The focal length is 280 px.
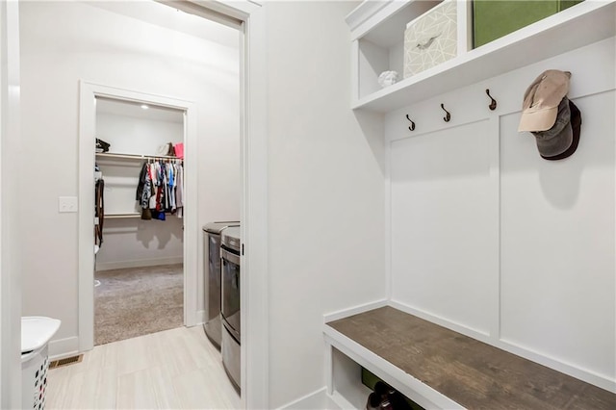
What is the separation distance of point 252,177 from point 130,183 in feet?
14.8

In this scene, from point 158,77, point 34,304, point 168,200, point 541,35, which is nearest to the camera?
point 541,35

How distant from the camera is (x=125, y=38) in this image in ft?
7.88

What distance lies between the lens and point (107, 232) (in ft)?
15.8

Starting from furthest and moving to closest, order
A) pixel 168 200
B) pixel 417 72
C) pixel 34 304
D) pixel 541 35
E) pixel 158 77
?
pixel 168 200 → pixel 158 77 → pixel 34 304 → pixel 417 72 → pixel 541 35

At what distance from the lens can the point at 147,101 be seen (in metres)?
2.47

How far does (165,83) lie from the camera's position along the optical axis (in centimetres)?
257

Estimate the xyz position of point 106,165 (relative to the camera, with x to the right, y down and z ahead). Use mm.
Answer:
(-3358, -665, 4633)

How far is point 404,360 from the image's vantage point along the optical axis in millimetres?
1183

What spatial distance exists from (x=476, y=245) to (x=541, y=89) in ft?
2.38

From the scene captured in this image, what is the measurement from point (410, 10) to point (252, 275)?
160cm

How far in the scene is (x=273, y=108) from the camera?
55.5 inches

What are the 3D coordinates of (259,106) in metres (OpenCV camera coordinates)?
(-0.24, -0.48, 1.36)

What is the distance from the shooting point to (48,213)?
2049 millimetres

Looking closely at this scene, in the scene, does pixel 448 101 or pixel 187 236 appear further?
pixel 187 236

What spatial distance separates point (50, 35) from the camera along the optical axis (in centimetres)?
209

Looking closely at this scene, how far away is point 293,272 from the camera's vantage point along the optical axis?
1466 millimetres

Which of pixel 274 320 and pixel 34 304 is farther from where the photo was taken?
pixel 34 304

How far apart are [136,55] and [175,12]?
50 cm

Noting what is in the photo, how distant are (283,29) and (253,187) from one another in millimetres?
837

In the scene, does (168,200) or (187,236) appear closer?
(187,236)

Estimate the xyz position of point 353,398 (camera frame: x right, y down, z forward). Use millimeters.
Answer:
(250, 1060, 1521)

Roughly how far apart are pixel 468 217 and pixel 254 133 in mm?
1151
